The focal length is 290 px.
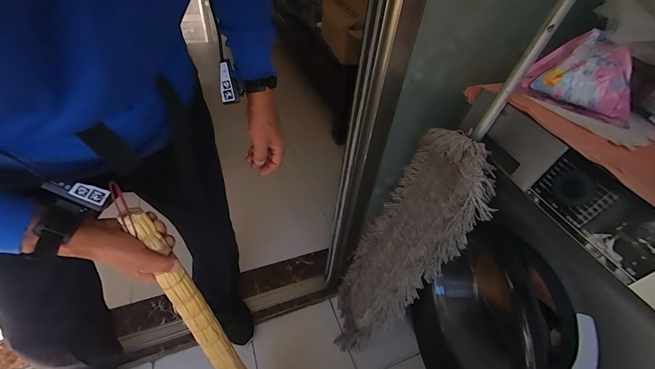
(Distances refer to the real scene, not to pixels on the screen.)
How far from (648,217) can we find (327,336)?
2.999 feet

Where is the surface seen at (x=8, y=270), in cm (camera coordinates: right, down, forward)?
(-48.2, 12.9, 44.0)

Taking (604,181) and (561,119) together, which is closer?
(604,181)

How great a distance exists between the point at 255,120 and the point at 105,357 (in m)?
0.70

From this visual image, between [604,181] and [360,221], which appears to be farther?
[360,221]

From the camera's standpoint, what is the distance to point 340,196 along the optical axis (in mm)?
821

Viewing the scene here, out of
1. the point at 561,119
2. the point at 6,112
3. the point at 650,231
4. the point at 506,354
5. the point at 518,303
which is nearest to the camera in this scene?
the point at 6,112

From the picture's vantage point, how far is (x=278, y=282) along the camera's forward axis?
3.663 ft

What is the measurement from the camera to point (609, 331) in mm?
465

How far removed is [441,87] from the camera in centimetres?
66.7

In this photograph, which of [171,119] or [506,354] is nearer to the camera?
[171,119]

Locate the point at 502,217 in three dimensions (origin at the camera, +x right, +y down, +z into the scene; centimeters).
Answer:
(34.1, 6.4, 56.9)

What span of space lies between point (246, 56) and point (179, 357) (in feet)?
3.21

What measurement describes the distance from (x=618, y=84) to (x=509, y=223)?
30.0 centimetres

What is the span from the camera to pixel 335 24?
1.41 meters

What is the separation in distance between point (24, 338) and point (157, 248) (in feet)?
1.01

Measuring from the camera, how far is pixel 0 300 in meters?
0.45

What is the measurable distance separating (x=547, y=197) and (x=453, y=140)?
0.609 feet

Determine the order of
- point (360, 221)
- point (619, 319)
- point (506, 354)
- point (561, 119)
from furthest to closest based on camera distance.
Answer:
point (360, 221) → point (506, 354) → point (561, 119) → point (619, 319)

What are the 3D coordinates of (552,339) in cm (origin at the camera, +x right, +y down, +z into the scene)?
(42.6, 29.4, 55.3)

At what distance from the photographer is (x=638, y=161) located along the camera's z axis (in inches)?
18.78

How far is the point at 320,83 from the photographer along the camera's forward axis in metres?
2.03

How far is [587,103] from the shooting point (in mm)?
545
